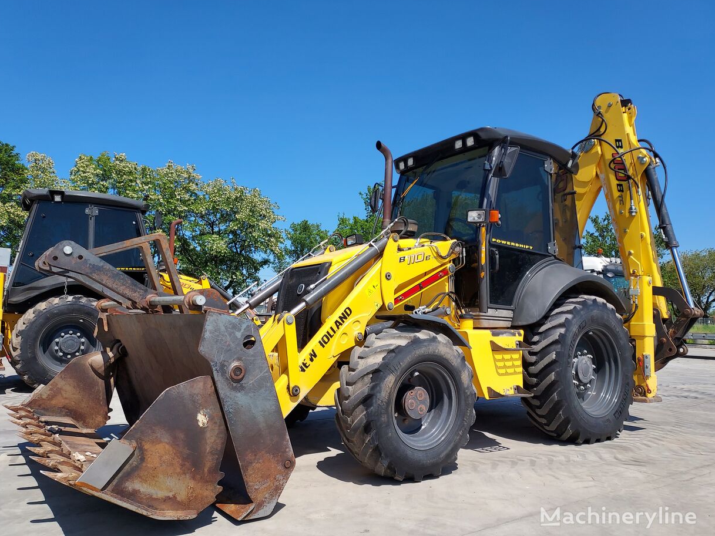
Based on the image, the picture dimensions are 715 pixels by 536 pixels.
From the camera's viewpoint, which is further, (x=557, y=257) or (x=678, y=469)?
(x=557, y=257)

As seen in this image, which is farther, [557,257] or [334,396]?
[557,257]

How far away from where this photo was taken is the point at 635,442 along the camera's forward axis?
572 cm

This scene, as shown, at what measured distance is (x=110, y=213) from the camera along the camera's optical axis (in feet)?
30.0

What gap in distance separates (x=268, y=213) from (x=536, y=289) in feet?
59.2

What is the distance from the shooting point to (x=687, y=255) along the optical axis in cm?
4340

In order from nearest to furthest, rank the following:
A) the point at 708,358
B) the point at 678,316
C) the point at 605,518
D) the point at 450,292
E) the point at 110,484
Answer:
the point at 110,484
the point at 605,518
the point at 450,292
the point at 678,316
the point at 708,358

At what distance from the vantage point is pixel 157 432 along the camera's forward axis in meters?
2.98

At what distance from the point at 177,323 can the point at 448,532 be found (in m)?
2.15

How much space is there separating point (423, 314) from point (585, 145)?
3.90m

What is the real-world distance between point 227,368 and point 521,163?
13.5ft

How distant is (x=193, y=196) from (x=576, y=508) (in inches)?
817

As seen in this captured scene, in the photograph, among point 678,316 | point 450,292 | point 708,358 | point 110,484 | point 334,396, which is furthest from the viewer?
point 708,358

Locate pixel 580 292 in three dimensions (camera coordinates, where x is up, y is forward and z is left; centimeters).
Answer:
(-28, 631, -255)

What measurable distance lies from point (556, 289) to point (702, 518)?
99.1 inches

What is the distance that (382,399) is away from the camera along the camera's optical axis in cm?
398

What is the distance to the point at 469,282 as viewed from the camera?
555 centimetres

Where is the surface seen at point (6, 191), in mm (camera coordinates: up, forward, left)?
(3918, 28026, 18035)

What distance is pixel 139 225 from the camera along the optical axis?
30.5ft

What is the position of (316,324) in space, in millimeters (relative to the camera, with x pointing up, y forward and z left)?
(-505, 4848, 359)

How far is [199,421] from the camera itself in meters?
3.11

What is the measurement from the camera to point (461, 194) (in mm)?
5718
